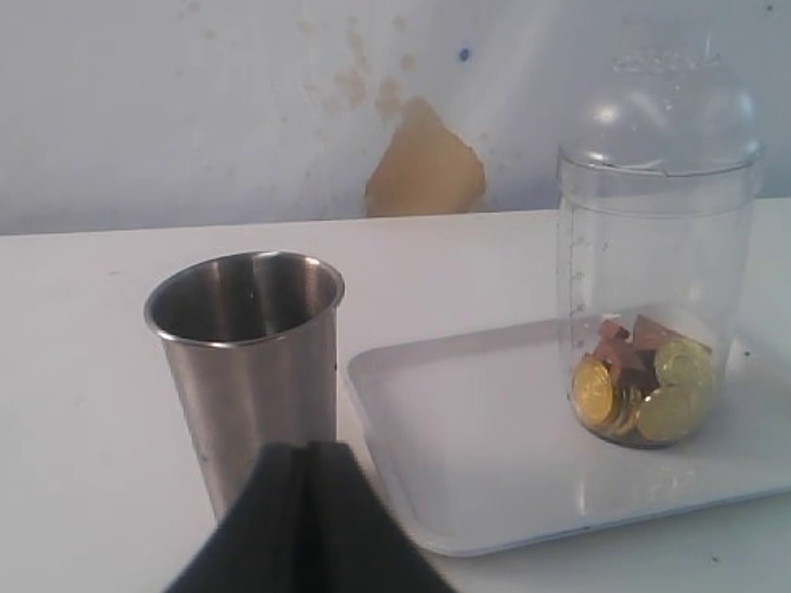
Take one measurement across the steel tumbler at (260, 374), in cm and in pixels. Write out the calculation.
True size ≈ 7.0 cm
Edge pixels: (181, 402), (336, 348)
Size in the image = √((336 − 181)² + (402 − 348)²) = 164 px
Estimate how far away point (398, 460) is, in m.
0.409
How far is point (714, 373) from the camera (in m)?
0.389
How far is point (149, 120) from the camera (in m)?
0.705
